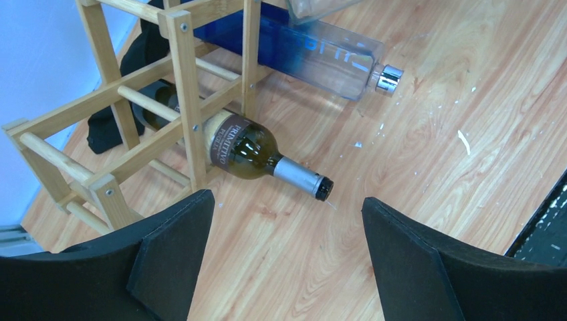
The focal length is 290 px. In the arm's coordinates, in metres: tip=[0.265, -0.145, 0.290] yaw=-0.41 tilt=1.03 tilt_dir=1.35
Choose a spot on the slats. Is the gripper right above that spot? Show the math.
Slats: at (187, 93)
Spot straight below the gripper: (346, 202)
Offset right in the image: about -0.126 m
Offset up in the image: about 0.098 m
Image right, in the arm's axes = (cos(yaw), sin(yaw)) = (cos(-0.41), sin(-0.41)) = (0.917, -0.399)
Image up, in the arm's axes = (-sin(yaw), cos(yaw)) = (0.399, 0.917)
Move = offset right * image right + offset up * image up = -0.126 * (0.917, -0.399) + 0.098 * (0.399, 0.917) = (-0.076, 0.140) m
Goal = tip + move = (0.265, -0.145) + (-0.076, 0.140) = (0.189, -0.005) m
Distance to move = sqrt((-0.076)^2 + 0.140^2) = 0.159 m
Lined up (within 0.02 m)? 0.159 >= 0.02, so no
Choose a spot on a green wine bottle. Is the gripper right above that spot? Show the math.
Green wine bottle: at (251, 150)
Spot straight below the gripper: (346, 202)
Offset right in the image: about -0.098 m
Offset up in the image: about 0.057 m
Image right, in the arm's axes = (cos(yaw), sin(yaw)) = (cos(-0.41), sin(-0.41)) = (0.917, -0.399)
Image up, in the arm's axes = (-sin(yaw), cos(yaw)) = (0.399, 0.917)
Move = offset right * image right + offset up * image up = -0.098 * (0.917, -0.399) + 0.057 * (0.399, 0.917) = (-0.067, 0.091) m
Goal = tip + move = (0.265, -0.145) + (-0.067, 0.091) = (0.198, -0.054) m
Distance to move = sqrt((-0.067)^2 + 0.091^2) = 0.113 m
Lined up (within 0.02 m)? 0.113 >= 0.02, so no
